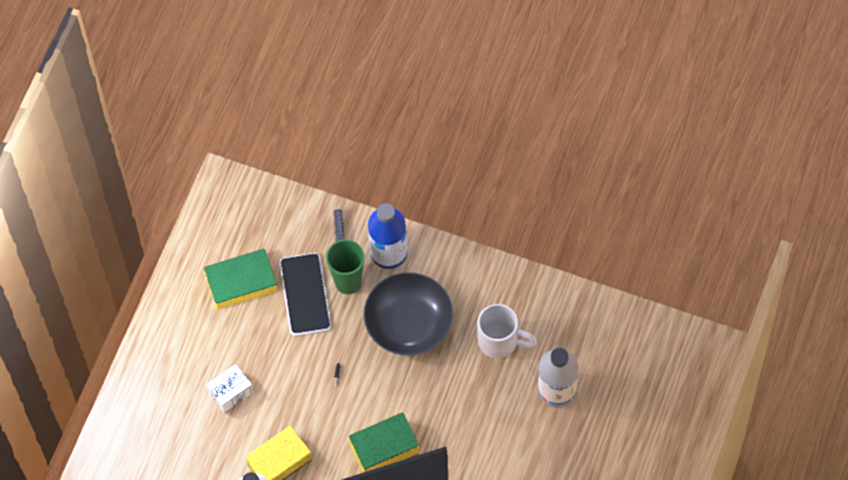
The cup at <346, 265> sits sixteen feet from the camera.
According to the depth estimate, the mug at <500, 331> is fifteen feet from the camera.
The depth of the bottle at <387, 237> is fifteen feet.
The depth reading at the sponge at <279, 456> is fifteen feet.
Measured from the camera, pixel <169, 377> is fifteen feet away.
